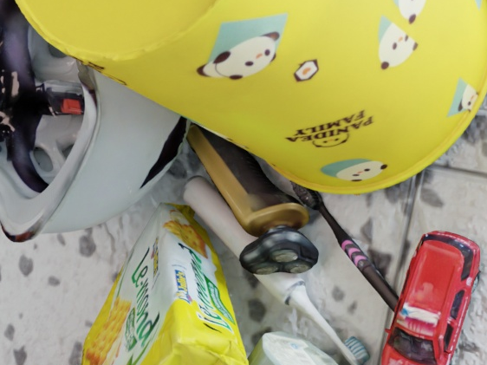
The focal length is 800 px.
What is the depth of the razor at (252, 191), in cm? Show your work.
Edges: (200, 126), (264, 274)
Real size across the line of sight: about 13.0 cm
Apparent size = sqrt((264 - 200)^2 + (274 - 126)^2) = 161 px
Distance from the camera = focal length * real size / apparent size = 800 * 13.0 / 161 = 64.6 cm
